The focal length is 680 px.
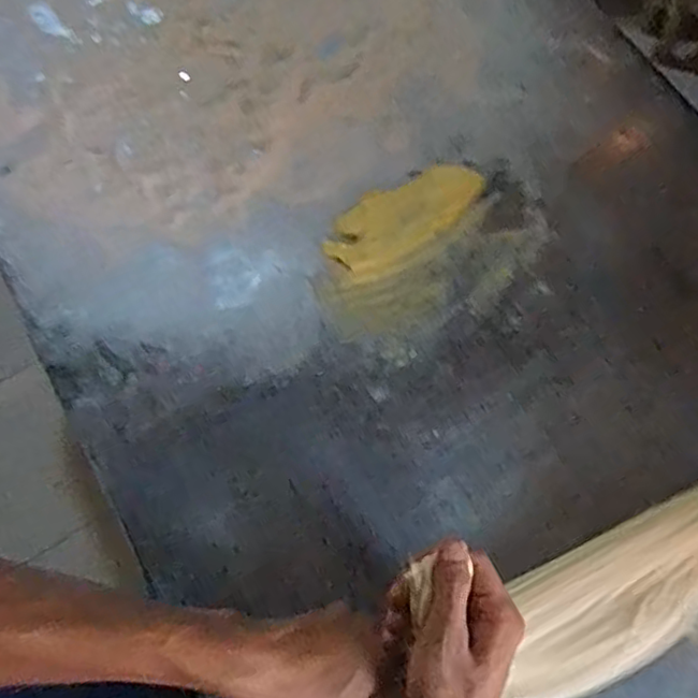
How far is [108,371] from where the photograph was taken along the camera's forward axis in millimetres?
559

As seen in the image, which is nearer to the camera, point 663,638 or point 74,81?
point 663,638

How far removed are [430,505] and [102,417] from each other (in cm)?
27.0

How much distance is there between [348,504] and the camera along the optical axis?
0.511 m

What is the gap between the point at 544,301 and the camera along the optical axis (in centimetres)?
55.6

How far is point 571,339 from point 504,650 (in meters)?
0.258

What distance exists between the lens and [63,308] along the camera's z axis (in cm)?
58.3

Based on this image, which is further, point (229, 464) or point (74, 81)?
point (74, 81)

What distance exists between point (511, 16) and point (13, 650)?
26.69 inches

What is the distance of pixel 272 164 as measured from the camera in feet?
2.069

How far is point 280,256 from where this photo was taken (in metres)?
0.587

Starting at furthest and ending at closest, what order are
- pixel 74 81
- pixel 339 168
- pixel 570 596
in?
pixel 74 81
pixel 339 168
pixel 570 596

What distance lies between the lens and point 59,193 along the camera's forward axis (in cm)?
63.9

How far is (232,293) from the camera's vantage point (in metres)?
0.576

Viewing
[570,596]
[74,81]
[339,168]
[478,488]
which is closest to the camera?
[570,596]

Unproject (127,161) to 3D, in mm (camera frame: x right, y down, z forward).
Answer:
(-205, -173, 638)

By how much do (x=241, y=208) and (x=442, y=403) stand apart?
25.1cm

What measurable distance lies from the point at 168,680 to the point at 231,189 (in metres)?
0.411

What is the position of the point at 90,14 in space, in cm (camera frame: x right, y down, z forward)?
(-27.0, -35.0, 73.0)

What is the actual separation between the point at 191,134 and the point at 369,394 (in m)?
0.306

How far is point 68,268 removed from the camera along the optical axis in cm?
60.2

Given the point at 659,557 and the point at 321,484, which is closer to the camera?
the point at 659,557

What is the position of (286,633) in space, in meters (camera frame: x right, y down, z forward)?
(-0.037, 0.170, 0.399)
